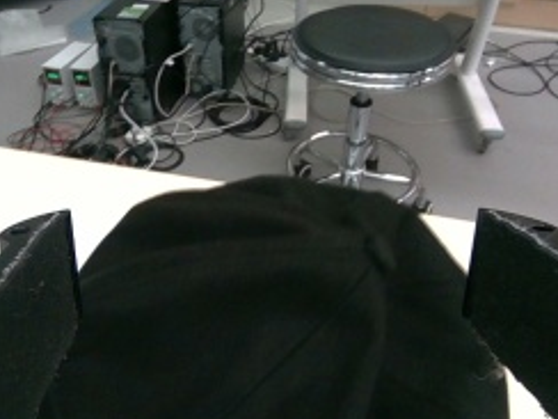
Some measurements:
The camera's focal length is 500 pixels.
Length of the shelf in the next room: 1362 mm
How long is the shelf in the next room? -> The shelf in the next room is 1362 mm long.
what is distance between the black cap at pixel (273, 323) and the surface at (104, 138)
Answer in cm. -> distance from the black cap at pixel (273, 323) to the surface at (104, 138) is roughly 145.7 centimetres
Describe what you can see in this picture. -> A black cap sits on a pale table between two dark gripper jaws, with a round stool, computer towers and tangled cables on the grey floor behind it.
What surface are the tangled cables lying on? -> They are lying on a grey floor.
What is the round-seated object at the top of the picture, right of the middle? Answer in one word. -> Stool
